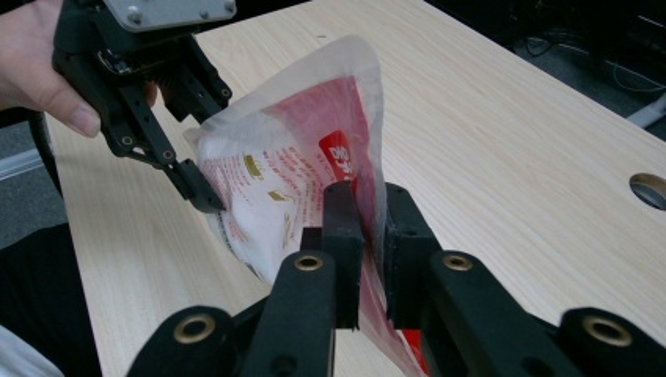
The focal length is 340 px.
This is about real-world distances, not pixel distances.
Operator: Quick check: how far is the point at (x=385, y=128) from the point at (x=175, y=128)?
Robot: 9.7 inches.
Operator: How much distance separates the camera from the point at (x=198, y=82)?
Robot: 9.0 inches.
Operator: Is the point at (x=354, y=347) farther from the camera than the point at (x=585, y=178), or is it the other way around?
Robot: The point at (x=585, y=178).
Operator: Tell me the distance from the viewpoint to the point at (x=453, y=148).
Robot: 15.2 inches.
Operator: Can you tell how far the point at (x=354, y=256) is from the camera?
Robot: 3.0 inches.
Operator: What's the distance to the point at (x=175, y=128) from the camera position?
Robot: 15.7 inches.
